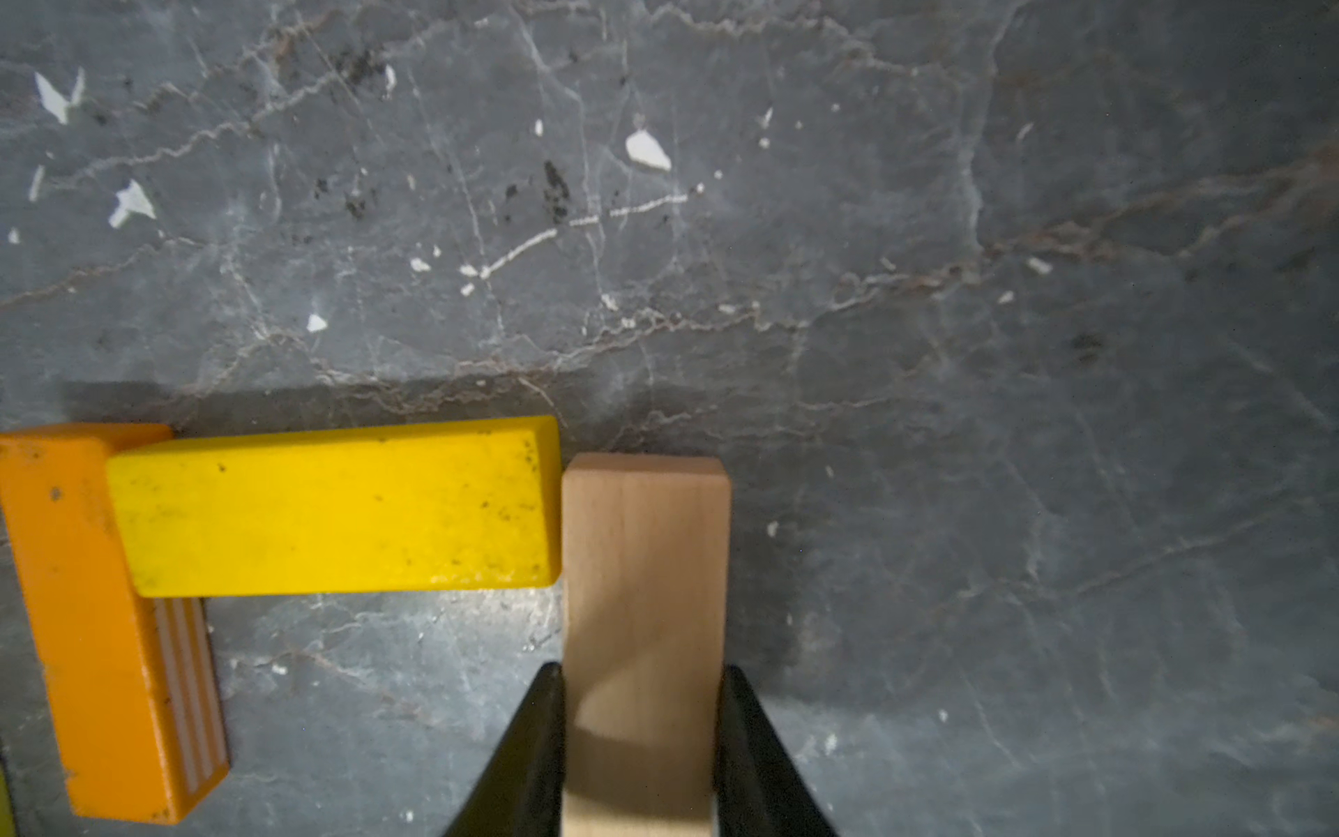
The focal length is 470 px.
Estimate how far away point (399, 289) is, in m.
0.097
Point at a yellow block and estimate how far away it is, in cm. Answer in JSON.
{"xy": [415, 507], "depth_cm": 8.9}
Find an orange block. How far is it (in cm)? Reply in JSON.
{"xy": [123, 649], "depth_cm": 10.2}
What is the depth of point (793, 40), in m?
0.083
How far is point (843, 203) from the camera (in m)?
0.087
